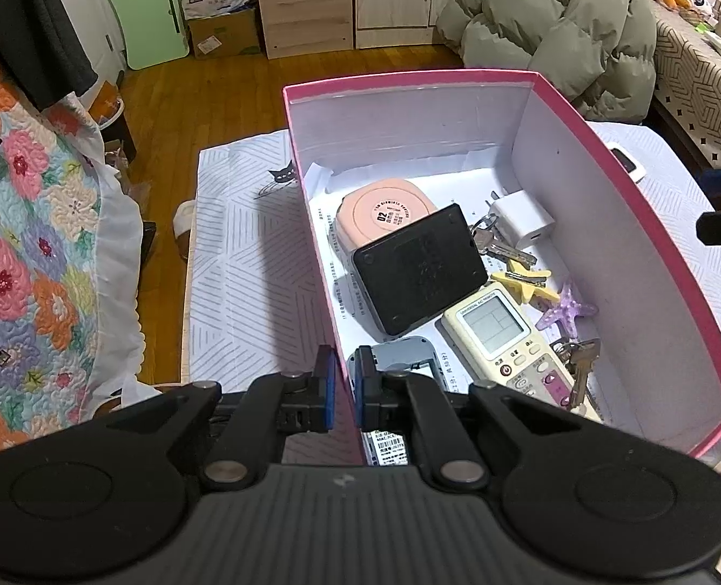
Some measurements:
The z-distance from the camera to the peach case at (385, 217) is 284 millimeters.
Relative to the camera, the pink box at (661, 273) sits at a depth of 195 millimeters.
In the real scene, the peach case at (385, 217) and the pink box at (661, 273) are separated by 193 millimeters, point to point.
Of the point at (239, 68) and the point at (578, 341), the one nearer the lens is the point at (578, 341).
The distance from the camera to the point at (148, 65) is 1785 millimeters.
The point at (49, 346) sits 630 millimeters from the camera.
